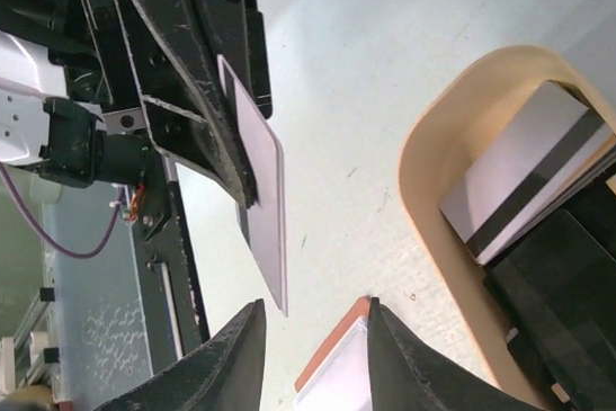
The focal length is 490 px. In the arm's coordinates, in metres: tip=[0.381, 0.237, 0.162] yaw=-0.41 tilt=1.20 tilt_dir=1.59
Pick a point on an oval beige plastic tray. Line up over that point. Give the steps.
Oval beige plastic tray: pixel (466, 116)
Where the gripper would land: (508, 313)
Offset right in the picture: about -0.020 m
Offset up in the picture: about 0.109 m
Picture right, in the arm's axes = (cos(yaw), sin(yaw)) = (cos(-0.41), sin(-0.41)) = (0.917, -0.399)
Picture up, in the arm's axes = (-sin(yaw), cos(yaw)) = (0.399, 0.917)
Move = offset right * picture right + offset up * picture up = -0.020 * (0.917, -0.399) + 0.109 * (0.399, 0.917) = (0.025, 0.108) m
Goal = tip + move = (0.381, 0.237) + (0.025, 0.108) = (0.406, 0.345) m
Distance to move = sqrt(0.025^2 + 0.108^2) = 0.111 m
Lined up before moving (within 0.02 m)? 0.111 >= 0.02, so no
